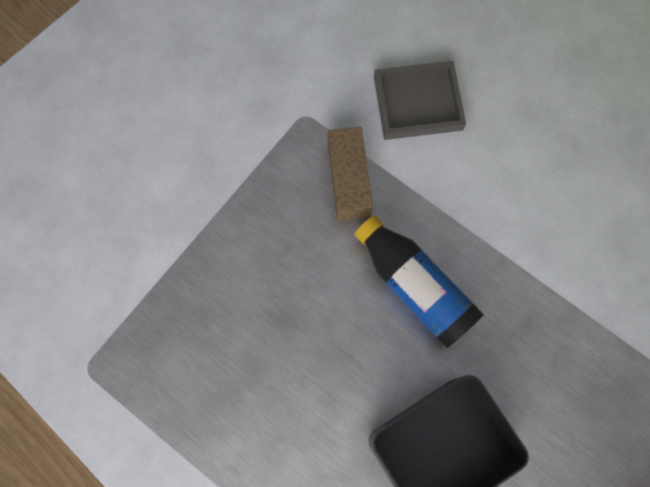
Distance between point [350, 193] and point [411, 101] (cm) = 14.4
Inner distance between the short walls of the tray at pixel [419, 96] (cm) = 7.9
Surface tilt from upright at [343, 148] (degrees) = 90
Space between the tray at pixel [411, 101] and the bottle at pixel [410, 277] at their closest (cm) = 9.9
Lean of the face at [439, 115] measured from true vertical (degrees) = 90
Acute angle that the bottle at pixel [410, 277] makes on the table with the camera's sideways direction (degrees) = 48
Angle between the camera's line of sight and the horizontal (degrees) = 75
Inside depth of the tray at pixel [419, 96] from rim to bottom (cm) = 1.2
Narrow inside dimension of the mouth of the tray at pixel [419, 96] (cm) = 6.8
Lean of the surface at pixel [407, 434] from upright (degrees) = 90
